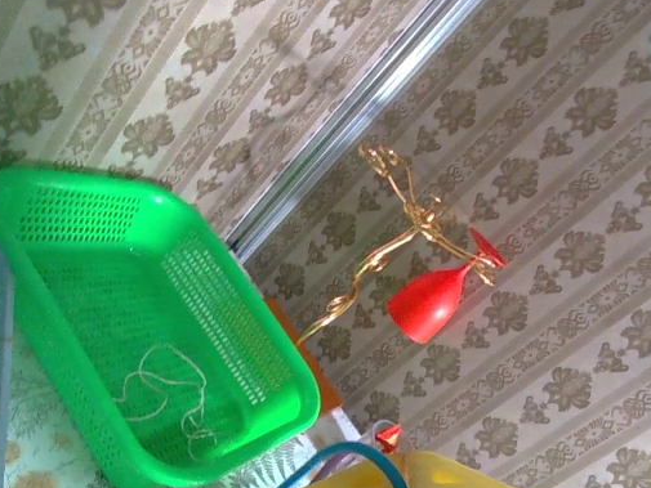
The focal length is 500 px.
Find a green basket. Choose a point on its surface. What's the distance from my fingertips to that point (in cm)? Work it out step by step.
Where the fingertips would meet: at (407, 479), depth ≈ 9.4 cm
Green basket: at (123, 272), depth ≈ 64.1 cm
Forward = object depth − fingertip depth = 64.1 − 9.4 = 54.7 cm
Right of the fingertips ≈ -35.5 cm
Down from the fingertips ≈ -6.4 cm
Straight-line distance = √(forward² + right² + down²) = √(54.7² + (-35.5)² + (-6.4)²) = 65.5 cm
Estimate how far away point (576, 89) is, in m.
0.685
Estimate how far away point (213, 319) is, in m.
0.665
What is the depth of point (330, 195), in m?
0.857
